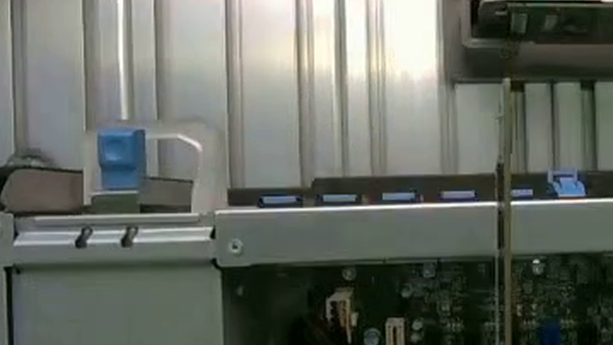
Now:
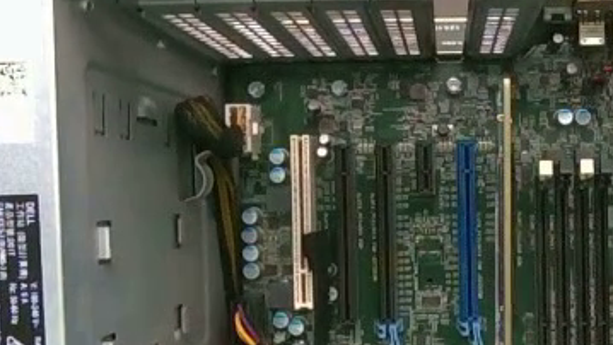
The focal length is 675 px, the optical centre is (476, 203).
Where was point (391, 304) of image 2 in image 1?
out of view
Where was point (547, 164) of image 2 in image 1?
out of view
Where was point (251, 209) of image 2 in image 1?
out of view
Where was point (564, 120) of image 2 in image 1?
out of view
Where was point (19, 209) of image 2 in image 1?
out of view
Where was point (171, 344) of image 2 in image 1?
out of view
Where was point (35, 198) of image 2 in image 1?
out of view
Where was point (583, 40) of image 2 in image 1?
out of view
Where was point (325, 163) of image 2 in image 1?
out of view
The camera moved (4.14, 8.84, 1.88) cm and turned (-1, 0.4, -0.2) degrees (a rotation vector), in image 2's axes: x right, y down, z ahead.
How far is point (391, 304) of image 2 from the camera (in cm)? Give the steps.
Same point in image 1: out of view, so can't triangulate
Depth ≈ 33.4 cm
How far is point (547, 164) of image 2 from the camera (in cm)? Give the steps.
Same point in image 1: out of view, so can't triangulate
Depth ≈ 32.8 cm
